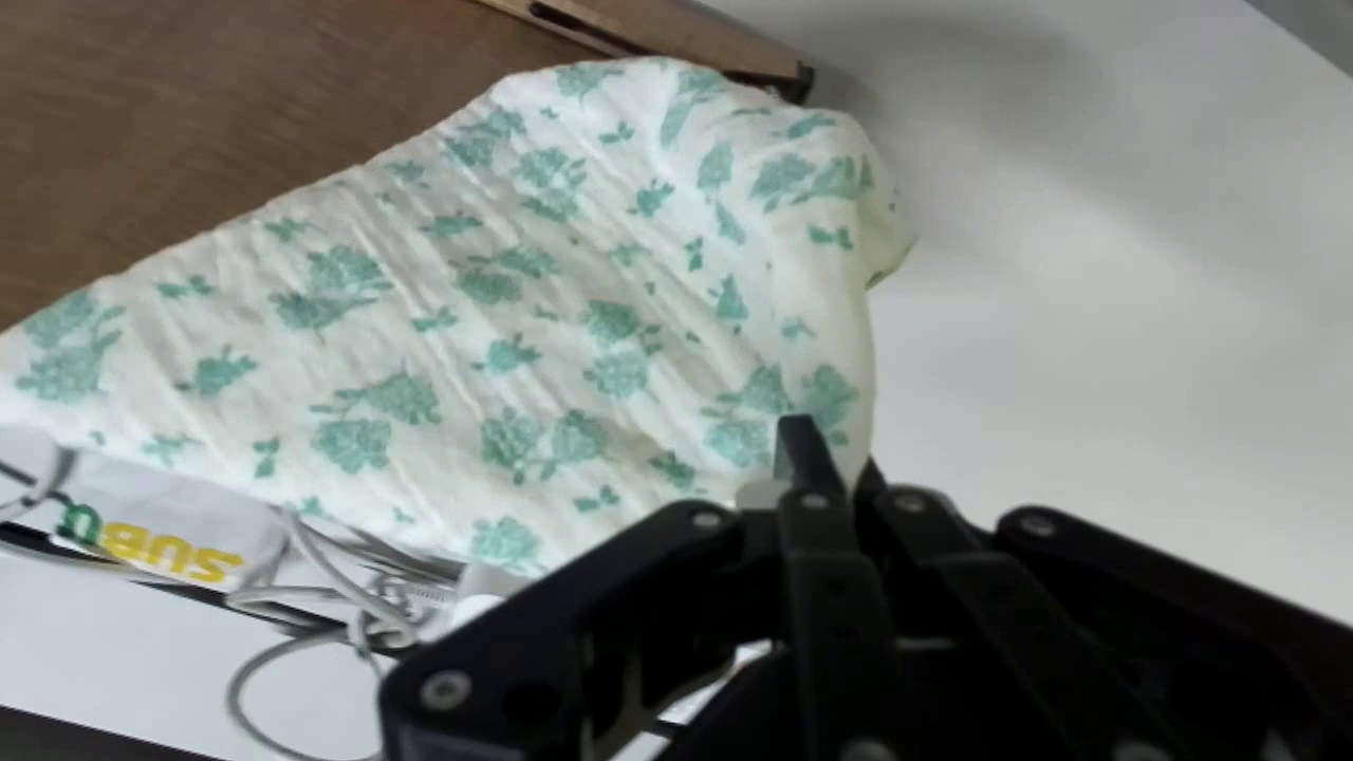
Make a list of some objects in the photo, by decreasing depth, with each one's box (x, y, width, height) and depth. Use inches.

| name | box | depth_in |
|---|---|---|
| white cable | [225, 508, 226, 253] | 19.3 |
| brown wooden board | [0, 0, 597, 329] | 8.3 |

